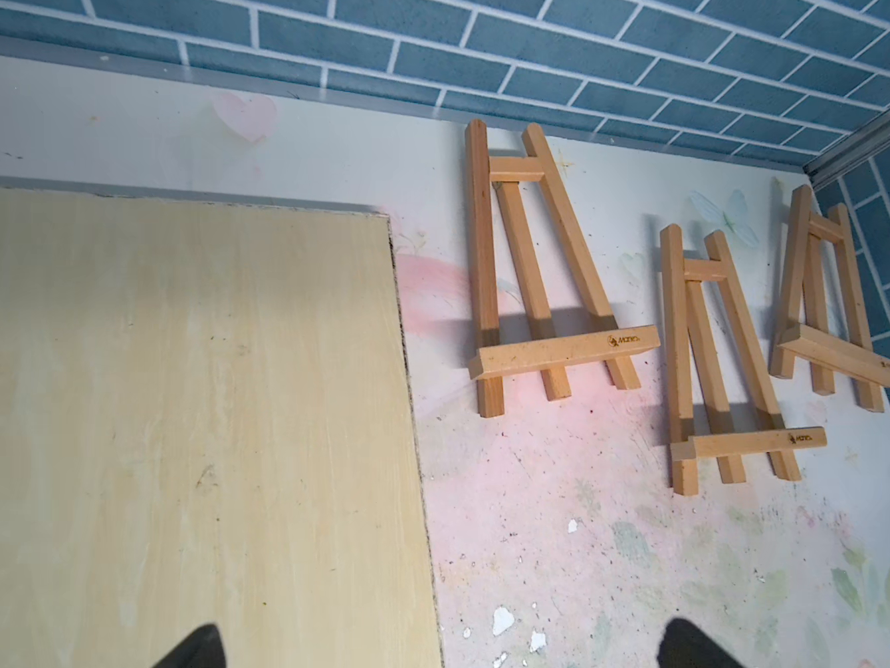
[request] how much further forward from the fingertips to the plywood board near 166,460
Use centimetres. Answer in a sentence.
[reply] The gripper's remaining advance to be level with the plywood board near 166,460 is 18.1 cm.
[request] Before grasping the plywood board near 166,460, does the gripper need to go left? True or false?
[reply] true
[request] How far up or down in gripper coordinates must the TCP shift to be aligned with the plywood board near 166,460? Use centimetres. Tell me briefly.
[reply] It's 9.6 cm down.
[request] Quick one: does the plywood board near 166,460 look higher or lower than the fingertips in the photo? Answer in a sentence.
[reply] In the photo, the plywood board near 166,460 appears higher than the fingertips.
